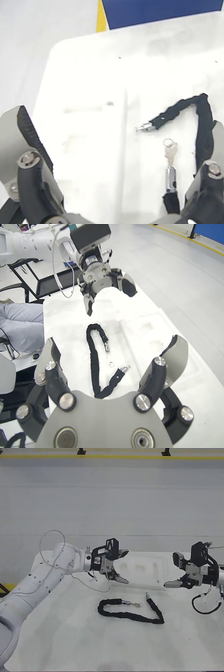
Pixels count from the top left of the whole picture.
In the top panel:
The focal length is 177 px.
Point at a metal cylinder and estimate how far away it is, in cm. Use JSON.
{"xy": [170, 178], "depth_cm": 30.8}
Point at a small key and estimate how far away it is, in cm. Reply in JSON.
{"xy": [170, 148], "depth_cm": 34.6}
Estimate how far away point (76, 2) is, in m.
2.010
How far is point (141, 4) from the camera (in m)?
0.581
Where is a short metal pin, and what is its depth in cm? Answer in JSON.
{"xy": [143, 127], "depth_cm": 37.9}
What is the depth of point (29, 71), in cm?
152.6
